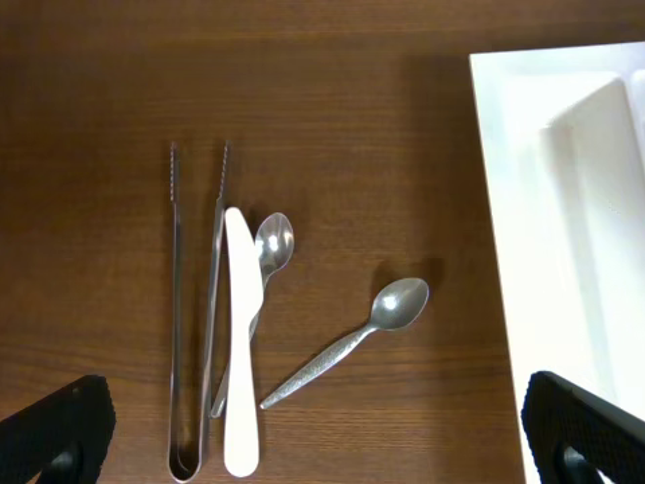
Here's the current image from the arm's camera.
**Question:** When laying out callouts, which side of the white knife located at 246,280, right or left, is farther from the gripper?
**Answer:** left

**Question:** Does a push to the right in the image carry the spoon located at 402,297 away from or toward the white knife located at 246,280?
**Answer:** away from

